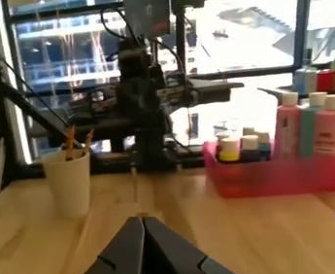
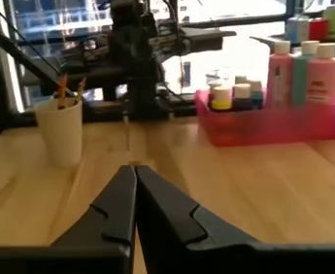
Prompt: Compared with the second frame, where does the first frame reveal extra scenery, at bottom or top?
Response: top

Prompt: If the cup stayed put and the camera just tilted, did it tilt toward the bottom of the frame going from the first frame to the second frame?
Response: yes

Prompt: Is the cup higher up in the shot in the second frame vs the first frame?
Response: yes

